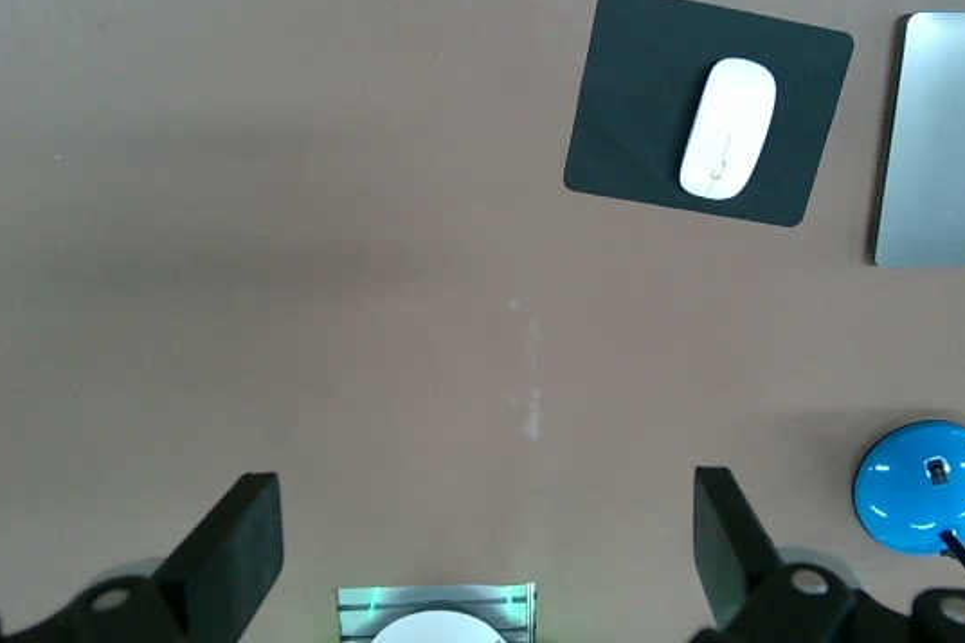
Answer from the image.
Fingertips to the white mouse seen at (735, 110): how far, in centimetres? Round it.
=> 43cm.
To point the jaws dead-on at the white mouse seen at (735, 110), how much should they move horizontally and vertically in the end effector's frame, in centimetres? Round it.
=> Right 16cm / up 11cm.
